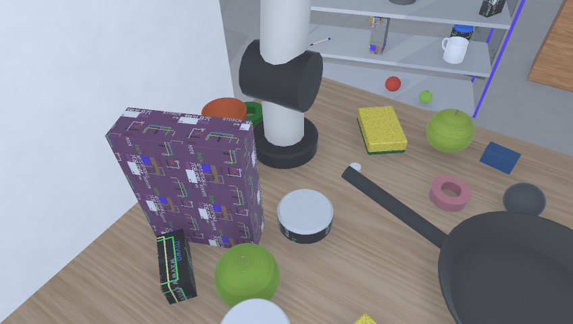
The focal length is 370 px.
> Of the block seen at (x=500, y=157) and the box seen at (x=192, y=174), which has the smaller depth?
box
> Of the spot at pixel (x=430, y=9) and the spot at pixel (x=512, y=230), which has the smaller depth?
spot at pixel (x=512, y=230)
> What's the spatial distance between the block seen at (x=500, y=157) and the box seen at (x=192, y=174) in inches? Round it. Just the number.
20
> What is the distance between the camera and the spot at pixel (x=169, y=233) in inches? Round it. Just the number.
21
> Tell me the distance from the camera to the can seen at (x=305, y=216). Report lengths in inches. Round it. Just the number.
22
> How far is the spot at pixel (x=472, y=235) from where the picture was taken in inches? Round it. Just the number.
21
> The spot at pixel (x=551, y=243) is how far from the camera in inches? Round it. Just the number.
21
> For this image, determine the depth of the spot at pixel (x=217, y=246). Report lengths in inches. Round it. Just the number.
22
